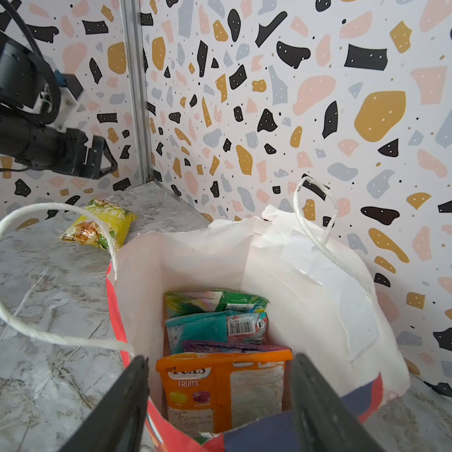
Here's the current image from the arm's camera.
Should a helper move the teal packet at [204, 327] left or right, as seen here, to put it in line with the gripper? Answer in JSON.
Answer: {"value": "right"}
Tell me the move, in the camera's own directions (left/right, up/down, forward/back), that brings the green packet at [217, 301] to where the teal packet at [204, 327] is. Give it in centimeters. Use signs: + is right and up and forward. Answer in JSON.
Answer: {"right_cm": -1.6, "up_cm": -2.8, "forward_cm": -0.7}
